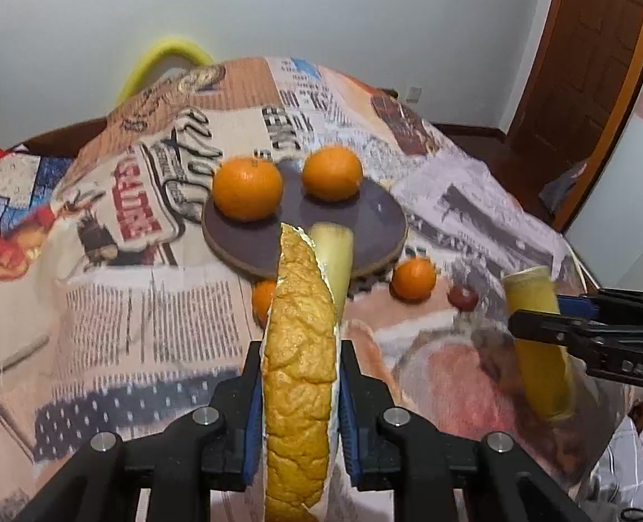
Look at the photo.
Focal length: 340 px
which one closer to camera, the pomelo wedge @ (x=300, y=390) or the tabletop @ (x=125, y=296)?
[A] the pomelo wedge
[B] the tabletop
[A] the pomelo wedge
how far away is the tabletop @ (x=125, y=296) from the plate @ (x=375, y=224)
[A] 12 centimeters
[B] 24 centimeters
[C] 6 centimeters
[B] 24 centimeters
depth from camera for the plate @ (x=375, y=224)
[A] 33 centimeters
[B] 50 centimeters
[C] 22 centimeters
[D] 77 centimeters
[A] 33 centimeters
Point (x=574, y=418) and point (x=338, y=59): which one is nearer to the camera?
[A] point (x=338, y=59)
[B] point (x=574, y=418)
[B] point (x=574, y=418)
